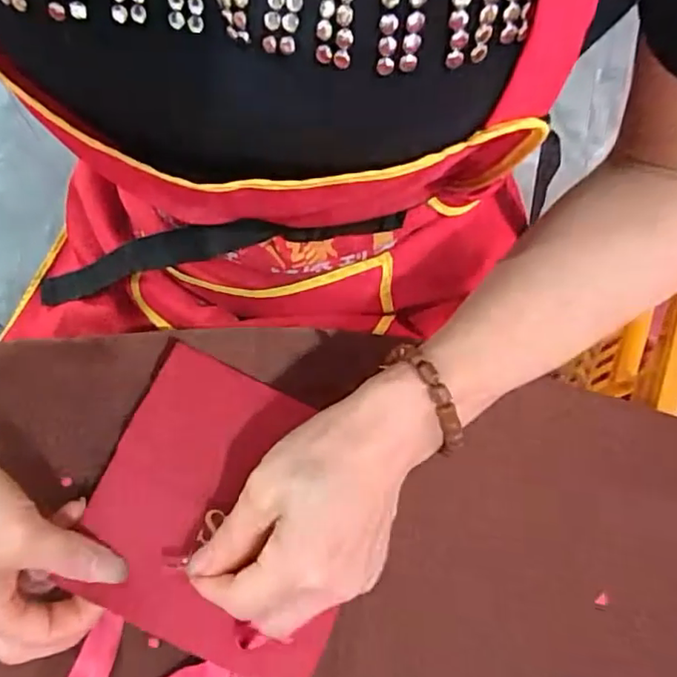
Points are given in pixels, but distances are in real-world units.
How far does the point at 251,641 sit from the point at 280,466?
100 millimetres

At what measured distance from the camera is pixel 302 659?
10.68 inches

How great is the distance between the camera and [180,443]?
0.29 metres

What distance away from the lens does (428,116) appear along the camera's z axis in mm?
198

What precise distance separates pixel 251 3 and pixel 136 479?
21.3 cm

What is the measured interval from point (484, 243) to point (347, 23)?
0.26m

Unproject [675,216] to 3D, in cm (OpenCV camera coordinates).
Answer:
(13.1, -4.7, 25.6)

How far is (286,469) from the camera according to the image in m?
0.24

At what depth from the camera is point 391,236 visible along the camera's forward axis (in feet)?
1.25

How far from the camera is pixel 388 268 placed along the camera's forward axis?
39.5cm

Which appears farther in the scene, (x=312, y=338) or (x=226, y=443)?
(x=312, y=338)

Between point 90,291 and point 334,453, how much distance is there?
0.30 meters

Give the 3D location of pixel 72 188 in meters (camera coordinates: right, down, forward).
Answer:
(-0.226, -0.124, 0.466)

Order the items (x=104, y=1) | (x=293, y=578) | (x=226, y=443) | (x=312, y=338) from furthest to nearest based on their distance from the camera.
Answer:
1. (x=312, y=338)
2. (x=226, y=443)
3. (x=293, y=578)
4. (x=104, y=1)

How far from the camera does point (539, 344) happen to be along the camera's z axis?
0.28m

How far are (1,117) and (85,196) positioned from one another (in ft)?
2.07

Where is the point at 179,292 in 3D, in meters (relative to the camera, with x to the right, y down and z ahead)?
(-0.122, -0.033, 0.423)

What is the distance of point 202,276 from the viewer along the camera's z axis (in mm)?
405

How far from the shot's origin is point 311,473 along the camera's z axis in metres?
0.23

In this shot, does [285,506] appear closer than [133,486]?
Yes

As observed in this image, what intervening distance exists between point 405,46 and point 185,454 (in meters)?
0.21

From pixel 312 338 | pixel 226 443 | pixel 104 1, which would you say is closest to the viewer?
pixel 104 1
